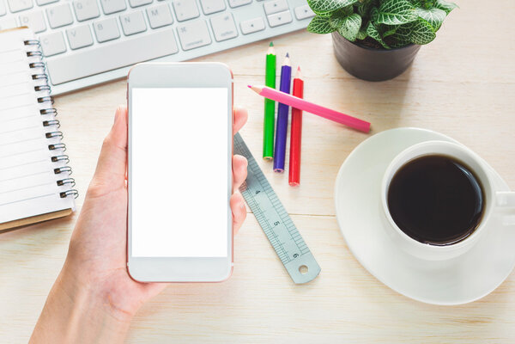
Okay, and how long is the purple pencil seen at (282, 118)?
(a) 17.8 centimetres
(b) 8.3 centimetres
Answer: b
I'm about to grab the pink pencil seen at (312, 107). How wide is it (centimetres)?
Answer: 0.6 centimetres
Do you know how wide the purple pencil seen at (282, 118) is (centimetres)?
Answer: 0.7 centimetres
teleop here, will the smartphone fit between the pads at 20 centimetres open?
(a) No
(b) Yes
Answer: b
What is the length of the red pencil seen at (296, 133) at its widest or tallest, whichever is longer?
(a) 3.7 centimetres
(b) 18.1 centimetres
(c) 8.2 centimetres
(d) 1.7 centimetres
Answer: c
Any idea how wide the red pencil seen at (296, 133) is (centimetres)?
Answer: 0.8 centimetres
